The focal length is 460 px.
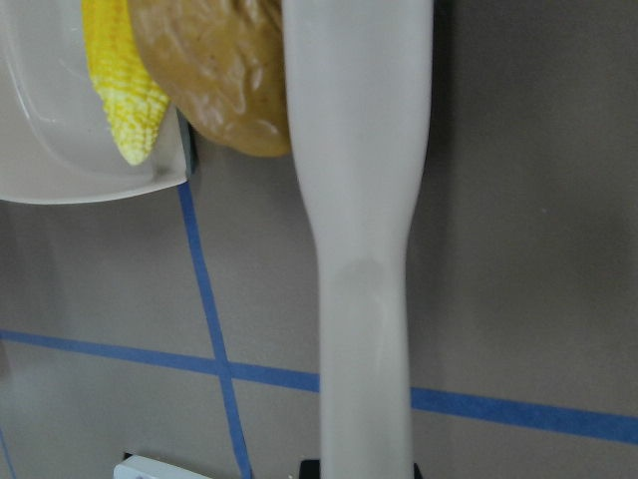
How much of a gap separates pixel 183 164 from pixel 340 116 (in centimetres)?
14.5

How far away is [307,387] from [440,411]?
0.069 metres

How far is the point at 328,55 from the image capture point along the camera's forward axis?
4.50 inches

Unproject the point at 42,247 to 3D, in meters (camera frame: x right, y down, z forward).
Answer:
(-0.215, 0.008, 0.356)

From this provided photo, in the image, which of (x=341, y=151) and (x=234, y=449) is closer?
(x=341, y=151)

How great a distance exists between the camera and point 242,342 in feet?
0.822

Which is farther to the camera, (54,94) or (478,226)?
(54,94)

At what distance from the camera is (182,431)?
0.303 m

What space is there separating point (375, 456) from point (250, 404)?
0.158m

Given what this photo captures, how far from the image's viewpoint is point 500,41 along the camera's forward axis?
0.149 metres

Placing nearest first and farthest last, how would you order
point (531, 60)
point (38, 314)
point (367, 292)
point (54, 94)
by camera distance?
point (367, 292)
point (531, 60)
point (54, 94)
point (38, 314)

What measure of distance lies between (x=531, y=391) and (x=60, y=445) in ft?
1.406

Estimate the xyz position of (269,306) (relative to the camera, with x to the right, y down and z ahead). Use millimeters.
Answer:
(-26, 35, 234)

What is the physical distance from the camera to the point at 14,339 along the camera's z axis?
1.405 feet

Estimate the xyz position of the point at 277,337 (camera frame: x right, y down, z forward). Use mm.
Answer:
(-22, 51, 235)

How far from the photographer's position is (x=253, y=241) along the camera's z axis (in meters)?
0.230

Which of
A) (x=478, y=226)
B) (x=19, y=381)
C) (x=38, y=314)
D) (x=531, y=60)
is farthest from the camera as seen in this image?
(x=19, y=381)

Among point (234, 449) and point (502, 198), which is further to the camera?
point (234, 449)

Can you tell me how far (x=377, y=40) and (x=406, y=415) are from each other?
3.69 inches

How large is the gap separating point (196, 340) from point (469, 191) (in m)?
0.183

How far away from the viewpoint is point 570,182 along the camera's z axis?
0.147 m

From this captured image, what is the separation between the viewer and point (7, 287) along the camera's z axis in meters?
0.410

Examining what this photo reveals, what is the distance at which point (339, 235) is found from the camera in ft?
0.388
